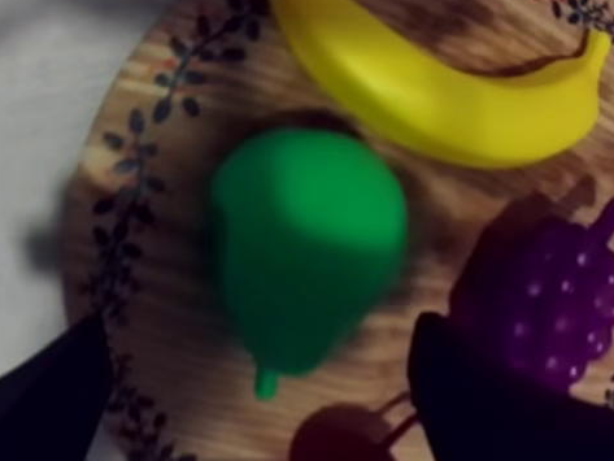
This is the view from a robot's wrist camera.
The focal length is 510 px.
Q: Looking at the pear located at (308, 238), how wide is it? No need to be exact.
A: 6 cm, roughly.
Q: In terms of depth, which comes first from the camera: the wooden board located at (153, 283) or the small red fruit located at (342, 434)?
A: The wooden board, I think.
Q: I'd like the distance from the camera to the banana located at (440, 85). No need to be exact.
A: Maybe 15 cm.
